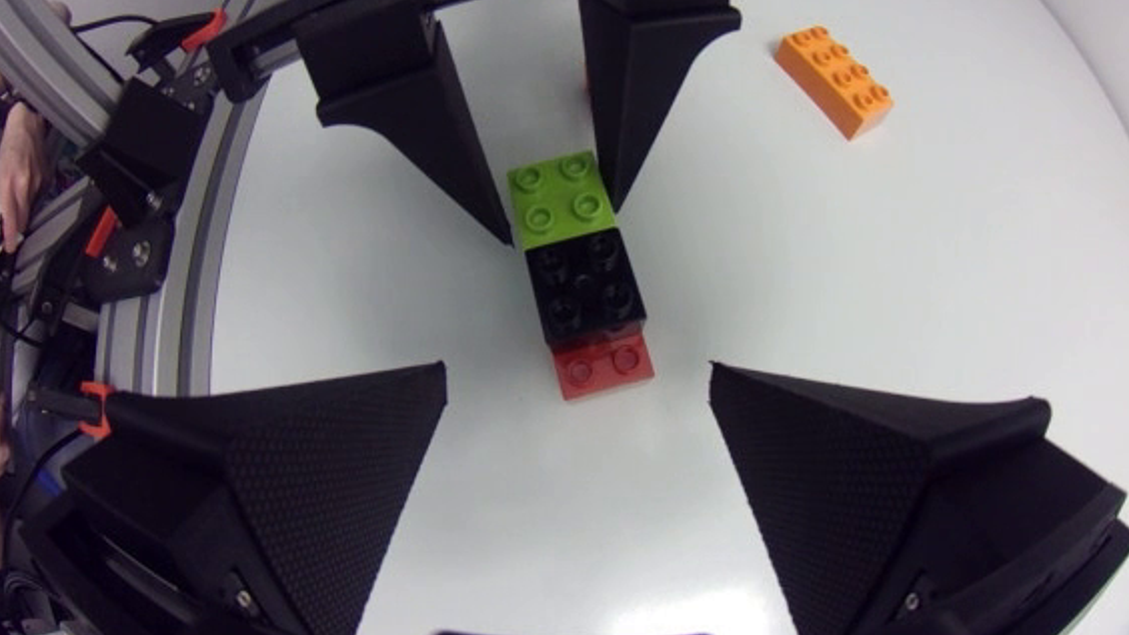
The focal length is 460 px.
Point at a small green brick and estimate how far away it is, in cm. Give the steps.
Location: (555, 187)
Edges: (514, 210), (603, 187)
Size in the image = sqrt((603 - 514)^2 + (210 - 187)^2) = 92 px
Actual size ≈ 3.0 cm
Depth = focal length * actual size / size in the image = 460 * 3.0 / 92 = 15.0 cm
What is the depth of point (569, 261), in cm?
14.1
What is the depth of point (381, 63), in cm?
8.8
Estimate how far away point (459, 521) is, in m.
0.148
